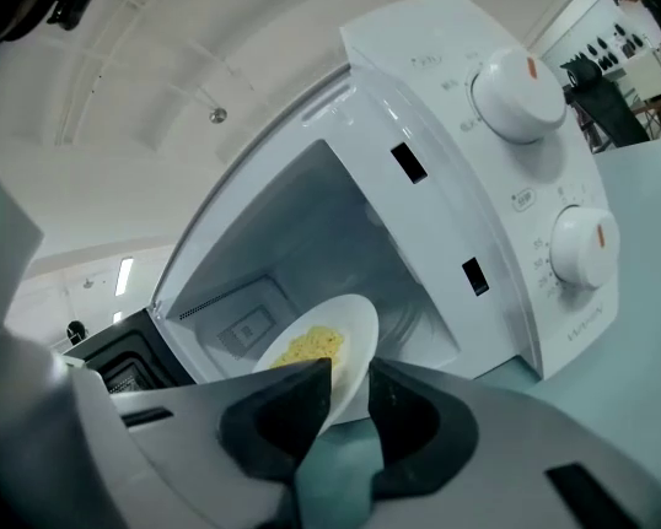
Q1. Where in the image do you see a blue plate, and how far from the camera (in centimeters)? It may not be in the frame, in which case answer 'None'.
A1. None

